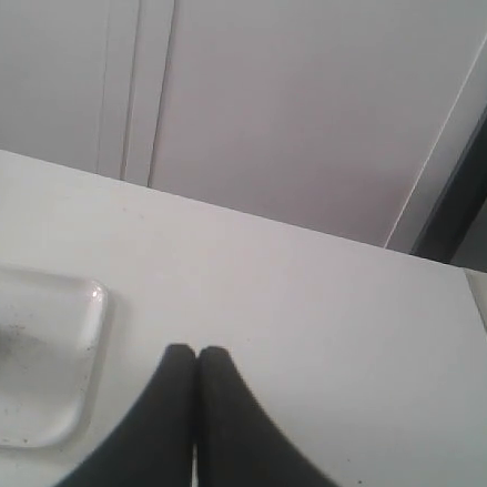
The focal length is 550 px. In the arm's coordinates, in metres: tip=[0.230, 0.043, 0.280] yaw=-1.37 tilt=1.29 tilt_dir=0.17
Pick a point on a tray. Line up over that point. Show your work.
Tray: pixel (43, 376)
Where the gripper would land: below the image
Error right in the image: about -0.092 m
Error up in the image: about 0.227 m
Image right, in the arm's axes = (cos(yaw), sin(yaw)) = (cos(-1.37), sin(-1.37)) = (0.199, -0.980)
Image up, in the arm's axes = (-sin(yaw), cos(yaw)) = (0.980, 0.199)
Move = error right * image right + error up * image up = -0.092 * (0.199, -0.980) + 0.227 * (0.980, 0.199) = (0.204, 0.135) m
New position = tip + move = (0.230, 0.043) + (0.204, 0.135) = (0.434, 0.178) m
Distance to move = sqrt(0.204^2 + 0.135^2) = 0.245 m
Already lined up (within 0.02 m)? 0.245 >= 0.02, so no
